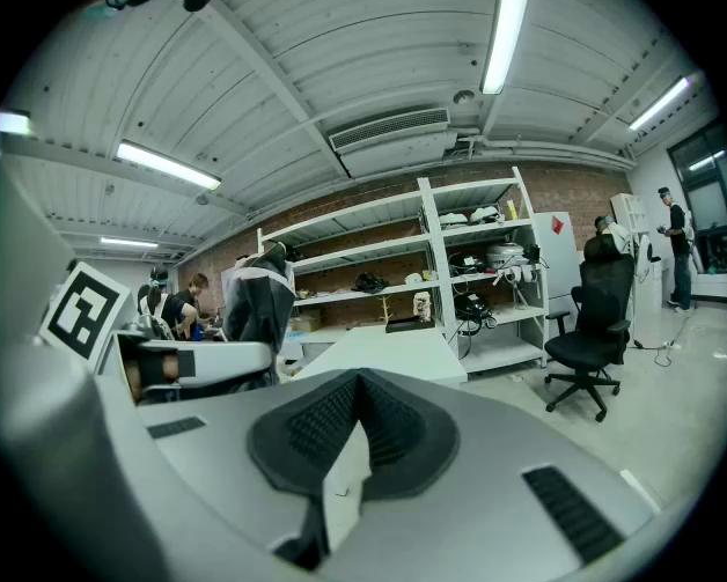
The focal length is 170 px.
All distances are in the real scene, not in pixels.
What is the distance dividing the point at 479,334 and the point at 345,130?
276.5cm

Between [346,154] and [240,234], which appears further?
[240,234]

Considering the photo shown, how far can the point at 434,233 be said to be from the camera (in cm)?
143.3

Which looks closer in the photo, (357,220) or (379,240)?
(357,220)

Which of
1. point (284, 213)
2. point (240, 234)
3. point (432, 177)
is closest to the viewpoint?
point (432, 177)

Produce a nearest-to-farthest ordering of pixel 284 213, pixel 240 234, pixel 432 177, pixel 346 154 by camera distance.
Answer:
pixel 346 154 < pixel 432 177 < pixel 284 213 < pixel 240 234

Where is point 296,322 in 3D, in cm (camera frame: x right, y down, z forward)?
(-83.9, 39.6, 211.3)

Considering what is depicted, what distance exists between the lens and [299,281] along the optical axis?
8.348 feet

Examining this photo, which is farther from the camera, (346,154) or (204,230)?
(204,230)

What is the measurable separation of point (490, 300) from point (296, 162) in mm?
3104

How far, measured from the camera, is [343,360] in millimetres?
731

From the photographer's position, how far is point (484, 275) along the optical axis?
1331 mm

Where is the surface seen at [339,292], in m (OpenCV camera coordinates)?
(-0.251, 0.012, 1.830)

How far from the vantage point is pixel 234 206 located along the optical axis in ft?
7.991

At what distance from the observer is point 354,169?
1.938 metres

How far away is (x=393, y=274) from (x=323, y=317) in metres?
1.150

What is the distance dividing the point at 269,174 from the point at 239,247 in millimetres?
1600

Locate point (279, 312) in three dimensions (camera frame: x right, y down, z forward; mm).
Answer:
(-81, 21, 159)

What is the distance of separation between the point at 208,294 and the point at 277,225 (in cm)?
249.4

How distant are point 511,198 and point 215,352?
9.550 feet

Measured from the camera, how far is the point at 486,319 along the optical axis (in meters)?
1.309

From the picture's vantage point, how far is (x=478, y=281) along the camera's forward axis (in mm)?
1900

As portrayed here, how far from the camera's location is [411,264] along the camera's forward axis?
7.005 feet
